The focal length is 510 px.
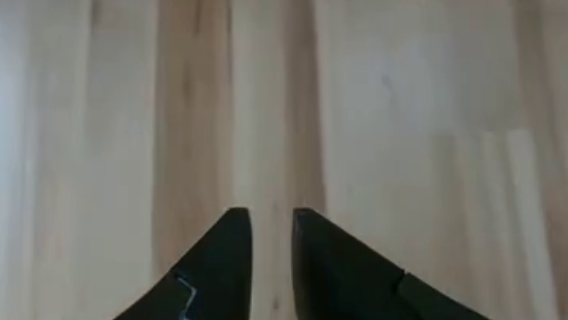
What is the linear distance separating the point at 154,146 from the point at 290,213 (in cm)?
8.0

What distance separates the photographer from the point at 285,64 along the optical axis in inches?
10.07

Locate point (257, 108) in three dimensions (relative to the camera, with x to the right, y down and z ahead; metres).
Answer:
(-0.014, -0.026, 0.254)

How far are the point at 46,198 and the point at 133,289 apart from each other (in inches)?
2.87

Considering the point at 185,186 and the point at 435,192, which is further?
the point at 185,186

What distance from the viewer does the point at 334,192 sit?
23.8cm

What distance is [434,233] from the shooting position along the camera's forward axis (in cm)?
22.6

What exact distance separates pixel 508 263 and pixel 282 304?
9.5cm

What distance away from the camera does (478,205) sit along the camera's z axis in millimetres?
224

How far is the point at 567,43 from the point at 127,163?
21.3 centimetres

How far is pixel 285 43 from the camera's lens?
0.26 m

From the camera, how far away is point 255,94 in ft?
0.84

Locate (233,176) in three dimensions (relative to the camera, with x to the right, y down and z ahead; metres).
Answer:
(-0.025, 0.008, 0.250)

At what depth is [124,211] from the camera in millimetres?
258

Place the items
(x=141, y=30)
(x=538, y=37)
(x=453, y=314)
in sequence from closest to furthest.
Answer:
(x=453, y=314)
(x=538, y=37)
(x=141, y=30)

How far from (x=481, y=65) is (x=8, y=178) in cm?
25.3

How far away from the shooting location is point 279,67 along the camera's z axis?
256 mm

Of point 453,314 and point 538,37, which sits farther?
point 538,37

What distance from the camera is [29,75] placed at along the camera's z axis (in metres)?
0.29

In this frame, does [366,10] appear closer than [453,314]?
No

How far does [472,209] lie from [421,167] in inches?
1.06

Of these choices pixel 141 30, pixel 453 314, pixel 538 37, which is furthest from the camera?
pixel 141 30

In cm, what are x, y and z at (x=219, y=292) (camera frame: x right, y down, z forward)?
(-0.9, 1.8, 6.9)
